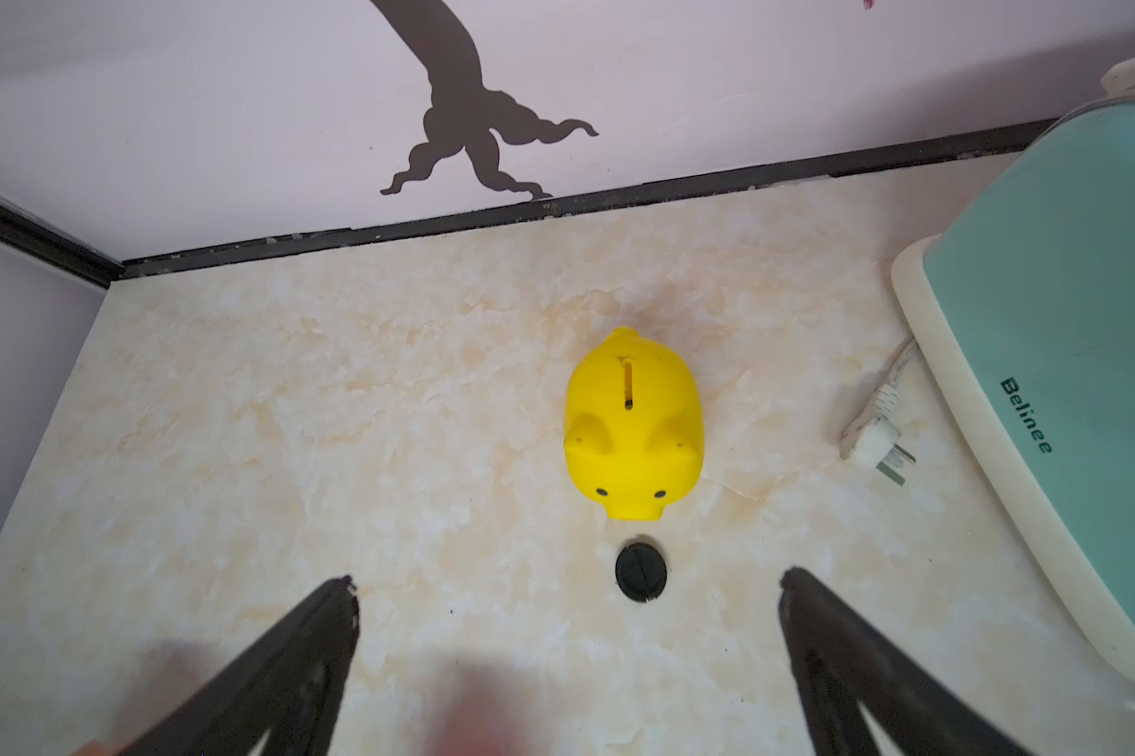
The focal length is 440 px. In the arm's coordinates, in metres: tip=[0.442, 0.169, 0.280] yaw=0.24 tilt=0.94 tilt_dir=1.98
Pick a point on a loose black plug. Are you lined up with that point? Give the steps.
Loose black plug: pixel (641, 569)
Going straight down, the gripper lands at: (648, 589)
Error right in the picture ≈ -0.004 m
Error up in the picture ≈ 0.012 m
Picture right, in the arm's axes = (cos(yaw), sin(yaw)) = (cos(0.24), sin(0.24)) = (0.971, 0.238)
Picture up, in the arm's axes = (-sin(yaw), cos(yaw)) = (-0.238, 0.971)
Move = error right × picture right + error up × picture up = -0.004 × (0.971, 0.238) + 0.012 × (-0.238, 0.971) = (-0.007, 0.011) m
Target = tip + move = (0.442, 0.169) + (-0.007, 0.011) = (0.435, 0.180) m
Length of the move = √((-0.007)² + 0.011²) = 0.013 m
Lined up (within 0.02 m)? 0.013 < 0.02, so yes
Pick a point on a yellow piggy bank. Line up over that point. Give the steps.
Yellow piggy bank: pixel (633, 422)
Going straight down, the gripper lands at: (648, 589)
Error right in the picture ≈ 0.005 m (as if seen from straight overhead; perspective puts the point's pixel left of the landing spot)
Error up in the picture ≈ 0.086 m
Picture right, in the arm's axes = (cos(yaw), sin(yaw)) = (cos(0.24), sin(0.24)) = (0.971, 0.238)
Picture up, in the arm's axes = (-sin(yaw), cos(yaw)) = (-0.238, 0.971)
Move = error right × picture right + error up × picture up = 0.005 × (0.971, 0.238) + 0.086 × (-0.238, 0.971) = (-0.016, 0.085) m
Target = tip + move = (0.442, 0.169) + (-0.016, 0.085) = (0.426, 0.254) m
Length of the move = √((-0.016)² + 0.085²) = 0.086 m
Lined up to begin with (within 0.02 m)? 0.086 ≥ 0.02, so no
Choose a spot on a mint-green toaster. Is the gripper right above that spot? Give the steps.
Mint-green toaster: pixel (1072, 380)
Going straight down, the gripper lands at: (648, 589)
Error right in the picture ≈ 0.236 m
Error up in the picture ≈ 0.096 m
Picture right, in the arm's axes = (cos(yaw), sin(yaw)) = (cos(0.24), sin(0.24)) = (0.971, 0.238)
Picture up, in the arm's axes = (-sin(yaw), cos(yaw)) = (-0.238, 0.971)
Move = error right × picture right + error up × picture up = 0.236 × (0.971, 0.238) + 0.096 × (-0.238, 0.971) = (0.206, 0.149) m
Target = tip + move = (0.442, 0.169) + (0.206, 0.149) = (0.648, 0.318) m
Length of the move = √(0.206² + 0.149²) = 0.254 m
Lined up (within 0.02 m)? 0.254 ≥ 0.02, so no
